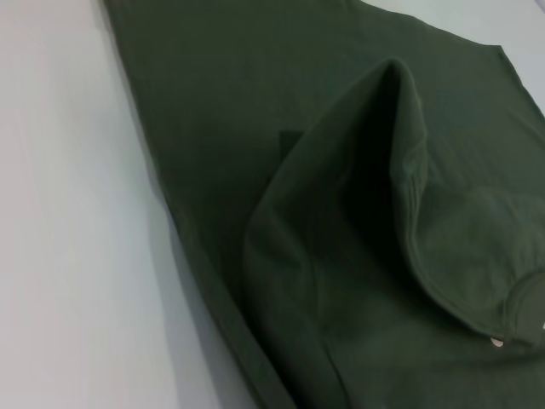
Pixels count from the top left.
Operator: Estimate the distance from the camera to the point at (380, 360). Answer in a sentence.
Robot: The point at (380, 360) lies at roughly 25.1 centimeters from the camera.
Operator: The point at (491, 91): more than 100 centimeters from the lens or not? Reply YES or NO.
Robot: NO
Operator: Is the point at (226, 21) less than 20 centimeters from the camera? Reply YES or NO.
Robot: NO
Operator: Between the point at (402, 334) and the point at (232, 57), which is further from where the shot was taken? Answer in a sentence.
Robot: For the point at (232, 57) versus the point at (402, 334), the deeper object is the point at (232, 57).
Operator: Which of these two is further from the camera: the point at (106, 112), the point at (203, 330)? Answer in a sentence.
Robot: Between the point at (106, 112) and the point at (203, 330), the one lying at greater depth is the point at (106, 112).
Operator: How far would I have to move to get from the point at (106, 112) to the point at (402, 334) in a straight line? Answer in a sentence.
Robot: In the real scene, the point at (106, 112) and the point at (402, 334) are separated by 18.6 centimeters, point to point.
